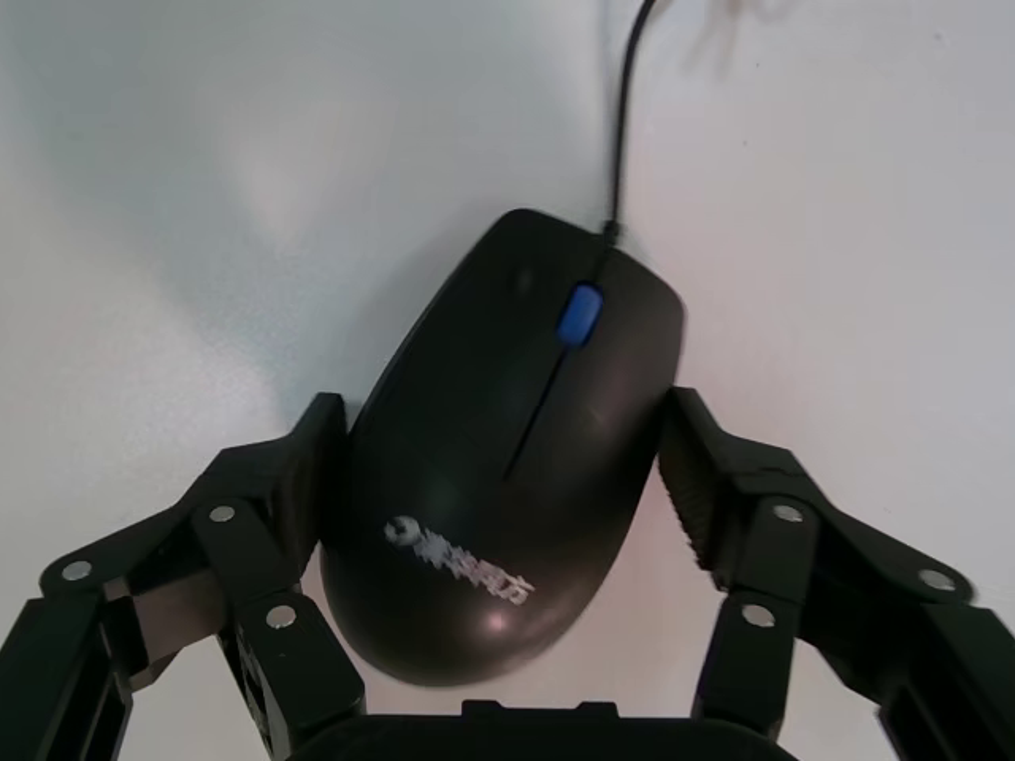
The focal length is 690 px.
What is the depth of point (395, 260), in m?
0.16
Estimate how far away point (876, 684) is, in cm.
10.1
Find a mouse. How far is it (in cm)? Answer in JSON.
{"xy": [503, 443], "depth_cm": 13.0}
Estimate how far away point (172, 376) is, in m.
0.16
